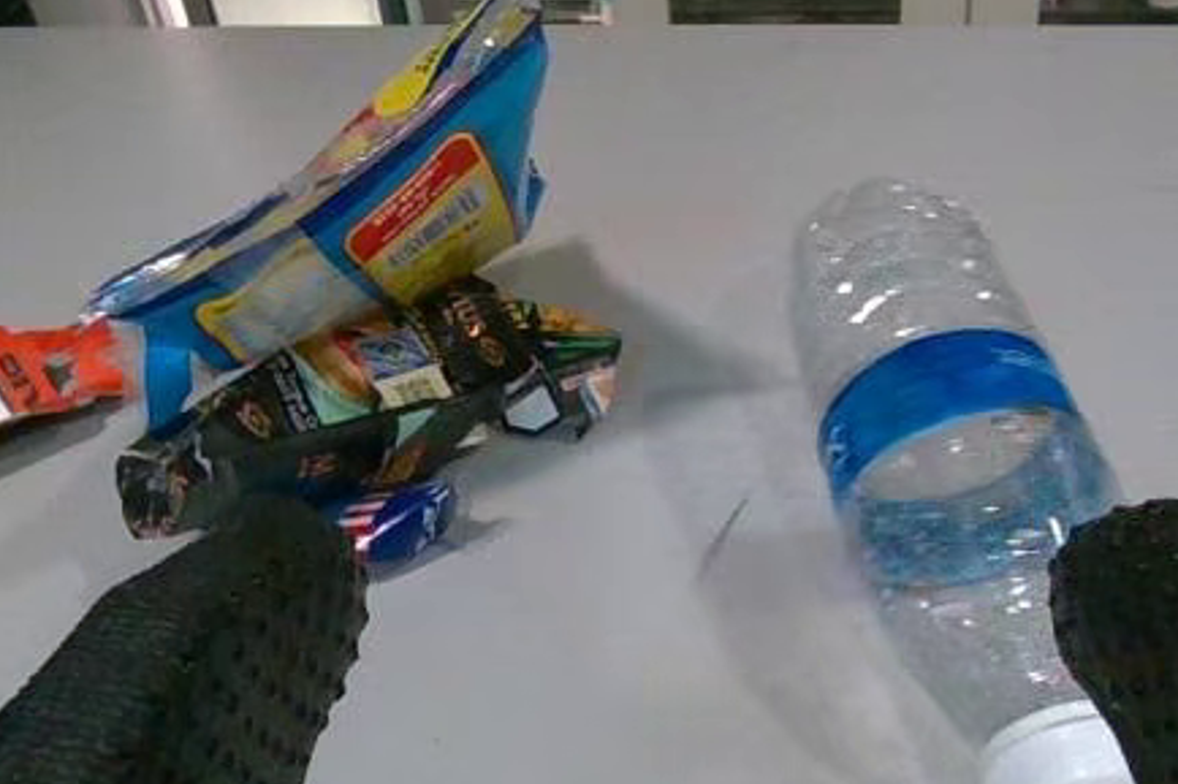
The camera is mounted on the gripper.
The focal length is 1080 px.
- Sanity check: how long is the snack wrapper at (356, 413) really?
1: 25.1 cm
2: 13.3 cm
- 2
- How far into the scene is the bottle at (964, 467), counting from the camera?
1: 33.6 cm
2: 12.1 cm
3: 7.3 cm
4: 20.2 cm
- 4
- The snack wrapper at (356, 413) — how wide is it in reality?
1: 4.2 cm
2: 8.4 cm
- 1
